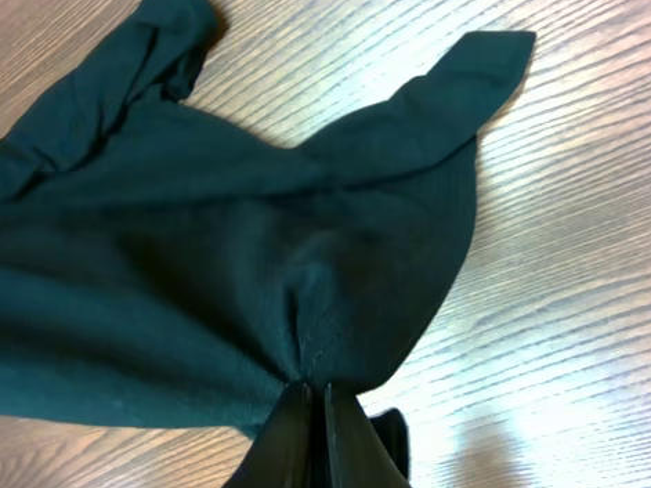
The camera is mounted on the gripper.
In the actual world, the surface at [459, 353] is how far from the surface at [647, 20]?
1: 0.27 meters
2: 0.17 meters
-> 1
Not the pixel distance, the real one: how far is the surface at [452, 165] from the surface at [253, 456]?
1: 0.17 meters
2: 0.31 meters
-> 2
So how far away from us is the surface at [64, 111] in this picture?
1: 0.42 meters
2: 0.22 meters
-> 1
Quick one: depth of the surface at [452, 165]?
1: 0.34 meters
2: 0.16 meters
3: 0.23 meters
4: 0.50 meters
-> 1
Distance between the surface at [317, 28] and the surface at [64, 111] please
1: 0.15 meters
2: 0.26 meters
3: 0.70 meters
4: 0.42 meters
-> 2
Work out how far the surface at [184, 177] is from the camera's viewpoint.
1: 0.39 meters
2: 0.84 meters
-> 1
